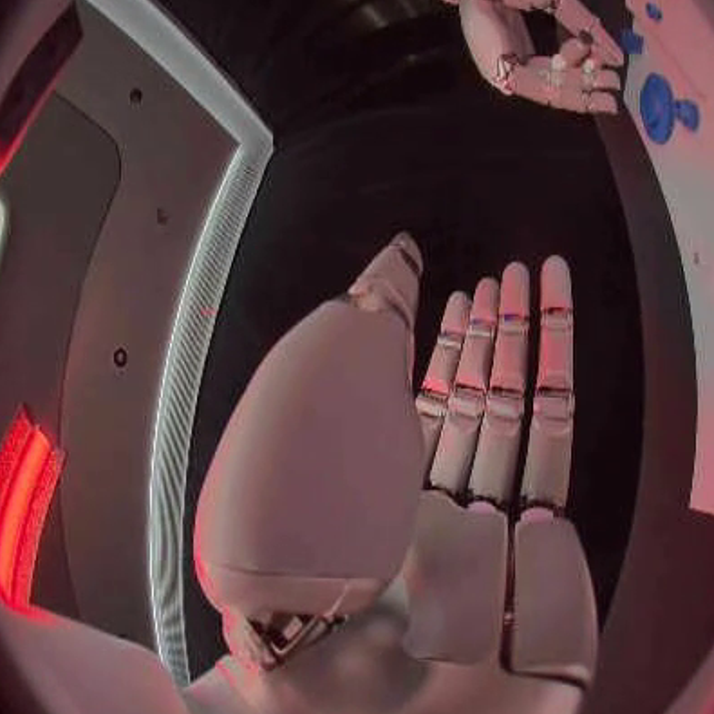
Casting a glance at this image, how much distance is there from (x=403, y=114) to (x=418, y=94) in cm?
10.8

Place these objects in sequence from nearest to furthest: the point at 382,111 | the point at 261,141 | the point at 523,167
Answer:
1. the point at 523,167
2. the point at 382,111
3. the point at 261,141

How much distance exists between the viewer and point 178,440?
3.419 feet

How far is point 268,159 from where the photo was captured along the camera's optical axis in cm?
131.2

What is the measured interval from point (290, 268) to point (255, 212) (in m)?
0.565

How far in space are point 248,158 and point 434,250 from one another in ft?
4.243

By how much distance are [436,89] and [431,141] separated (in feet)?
0.894

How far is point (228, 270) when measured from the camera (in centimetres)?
126.9

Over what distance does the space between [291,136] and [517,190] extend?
133.1 cm

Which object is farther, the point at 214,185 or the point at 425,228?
the point at 214,185

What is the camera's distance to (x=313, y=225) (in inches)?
37.14

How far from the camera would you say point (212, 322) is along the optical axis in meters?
1.233

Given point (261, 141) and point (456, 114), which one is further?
point (261, 141)

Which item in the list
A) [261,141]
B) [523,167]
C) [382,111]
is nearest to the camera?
[523,167]

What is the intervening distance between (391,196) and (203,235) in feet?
3.467

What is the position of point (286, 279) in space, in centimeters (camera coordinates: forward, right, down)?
(96.6, -29.6, -25.6)

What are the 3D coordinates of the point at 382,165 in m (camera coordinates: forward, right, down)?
(0.810, 0.088, -0.587)

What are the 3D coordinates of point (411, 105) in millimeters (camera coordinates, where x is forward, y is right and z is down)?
(784, 211, -845)

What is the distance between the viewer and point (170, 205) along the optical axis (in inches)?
36.51

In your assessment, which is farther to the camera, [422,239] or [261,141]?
[261,141]

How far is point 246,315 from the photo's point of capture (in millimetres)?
1069

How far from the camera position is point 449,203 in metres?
0.647

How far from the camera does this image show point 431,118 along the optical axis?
28.41 inches
